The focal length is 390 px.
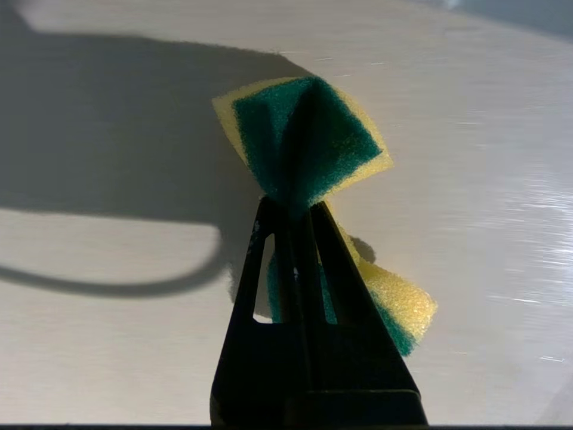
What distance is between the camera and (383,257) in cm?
15.4

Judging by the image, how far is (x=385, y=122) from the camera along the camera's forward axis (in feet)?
0.44

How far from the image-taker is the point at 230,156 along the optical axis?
0.14 m

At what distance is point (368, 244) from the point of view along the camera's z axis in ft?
0.50

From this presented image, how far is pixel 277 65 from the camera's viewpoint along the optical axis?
0.421 ft
